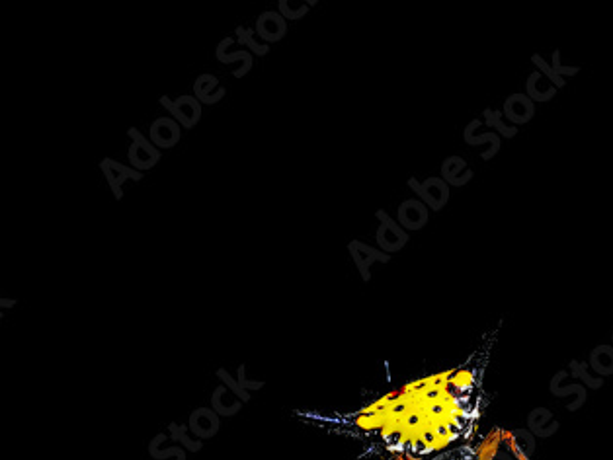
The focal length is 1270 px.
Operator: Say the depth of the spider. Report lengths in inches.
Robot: 2.9 inches
